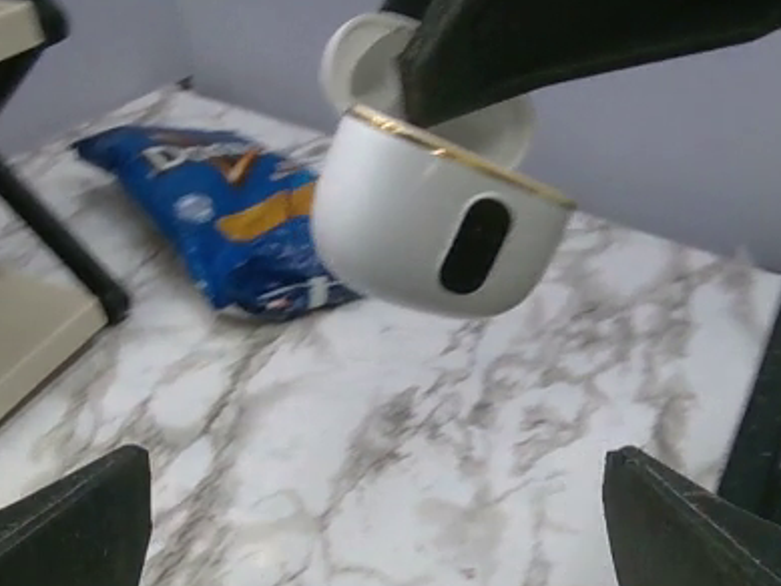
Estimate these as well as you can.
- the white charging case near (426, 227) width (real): 2.9 cm
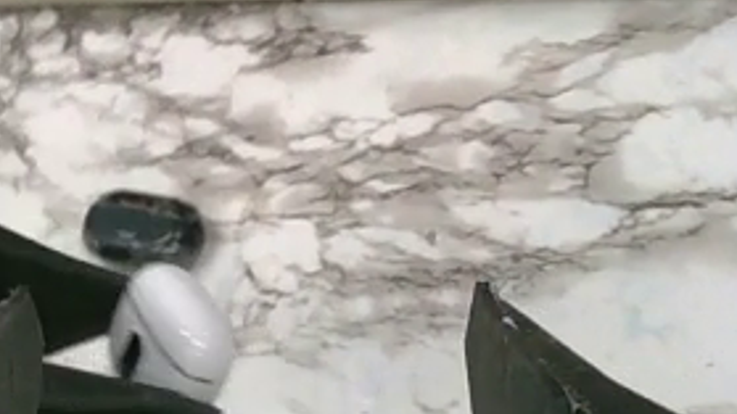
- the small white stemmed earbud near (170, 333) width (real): 3.9 cm
